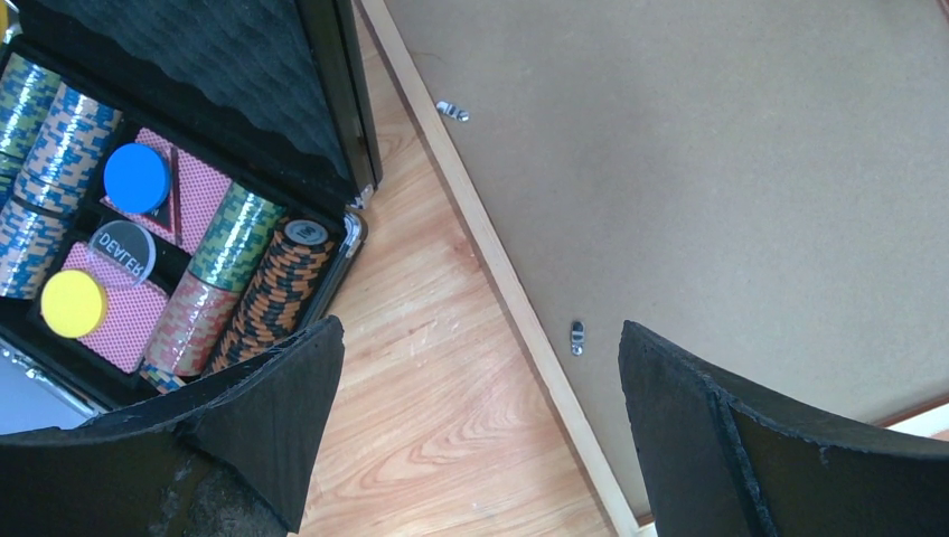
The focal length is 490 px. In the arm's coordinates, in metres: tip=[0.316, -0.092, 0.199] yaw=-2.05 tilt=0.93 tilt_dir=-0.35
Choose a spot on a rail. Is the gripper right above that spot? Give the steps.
Rail: pixel (492, 270)
Going straight down, the gripper lands at: (521, 306)
Offset right in the picture ≈ -0.020 m
Offset up in the picture ≈ 0.025 m
Picture right, in the arm's axes = (cos(yaw), sin(yaw)) = (cos(-2.05), sin(-2.05)) = (-0.461, -0.887)
Picture up, in the arm's axes = (-sin(yaw), cos(yaw)) = (0.887, -0.461)
Move = offset right × picture right + offset up × picture up = -0.020 × (-0.461, -0.887) + 0.025 × (0.887, -0.461) = (0.031, 0.006) m
Goal = tip + move = (0.316, -0.092) + (0.031, 0.006) = (0.347, -0.086) m
Distance to move = √(0.031² + 0.006²) = 0.032 m
Lined up (within 0.02 m)? 0.032 ≥ 0.02, so no
